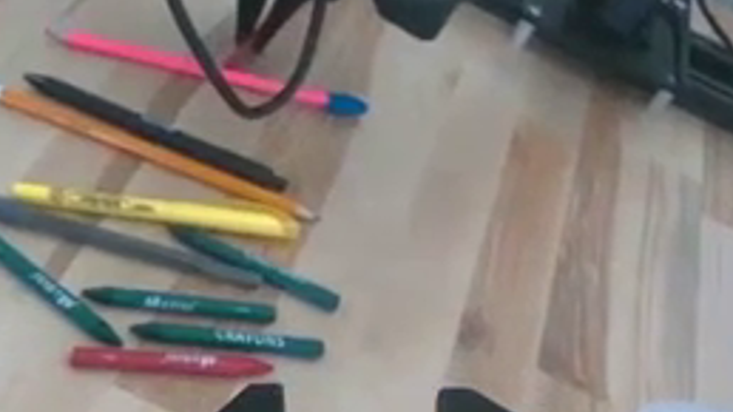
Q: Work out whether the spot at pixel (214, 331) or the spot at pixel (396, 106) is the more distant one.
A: The spot at pixel (396, 106)
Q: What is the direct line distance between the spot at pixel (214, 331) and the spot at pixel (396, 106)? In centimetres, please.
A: 21.6 centimeters
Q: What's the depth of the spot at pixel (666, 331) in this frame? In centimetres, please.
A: 51.9 centimeters
